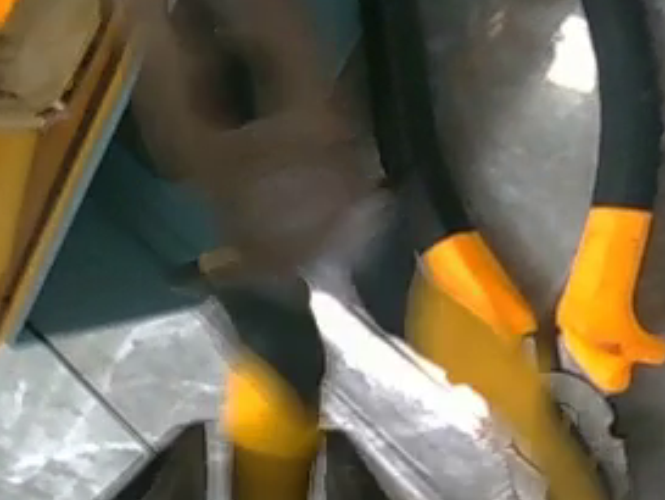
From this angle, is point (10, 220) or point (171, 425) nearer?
point (10, 220)

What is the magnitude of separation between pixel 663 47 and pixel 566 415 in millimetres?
79

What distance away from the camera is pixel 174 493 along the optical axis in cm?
11.6

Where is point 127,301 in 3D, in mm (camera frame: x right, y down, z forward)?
(-50, 13, 234)

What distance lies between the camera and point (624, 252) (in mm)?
194

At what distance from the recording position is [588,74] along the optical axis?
20.9cm

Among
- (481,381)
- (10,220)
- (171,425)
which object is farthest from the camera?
(171,425)

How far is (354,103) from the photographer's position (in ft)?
0.77

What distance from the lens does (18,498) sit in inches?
12.32

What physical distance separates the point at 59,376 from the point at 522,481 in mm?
154

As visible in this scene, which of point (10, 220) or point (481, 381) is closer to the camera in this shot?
point (10, 220)

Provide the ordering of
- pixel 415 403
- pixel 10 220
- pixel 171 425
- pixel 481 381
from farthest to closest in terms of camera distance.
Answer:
pixel 171 425
pixel 415 403
pixel 481 381
pixel 10 220

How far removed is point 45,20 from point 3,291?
73 millimetres

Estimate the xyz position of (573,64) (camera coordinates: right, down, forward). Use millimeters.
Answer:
(51, -39, 210)

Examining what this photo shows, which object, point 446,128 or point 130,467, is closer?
point 446,128

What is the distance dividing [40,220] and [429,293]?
86 mm

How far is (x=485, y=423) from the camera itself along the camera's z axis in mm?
225

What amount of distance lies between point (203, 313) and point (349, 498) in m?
0.16

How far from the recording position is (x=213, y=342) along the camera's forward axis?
0.870ft

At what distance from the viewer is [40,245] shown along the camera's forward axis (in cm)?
18.9

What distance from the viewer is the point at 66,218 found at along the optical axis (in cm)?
18.9

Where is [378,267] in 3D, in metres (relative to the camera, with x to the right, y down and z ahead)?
(0.011, 0.004, 0.224)

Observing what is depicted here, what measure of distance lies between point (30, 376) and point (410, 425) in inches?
5.36
